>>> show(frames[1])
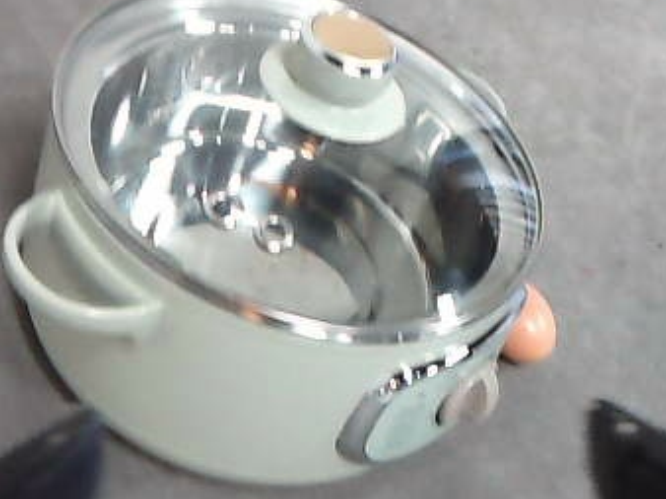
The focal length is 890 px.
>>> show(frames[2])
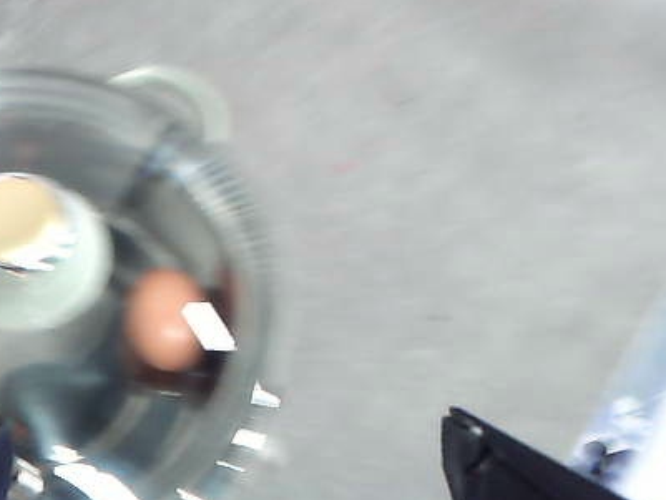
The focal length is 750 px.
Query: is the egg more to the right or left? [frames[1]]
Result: Right.
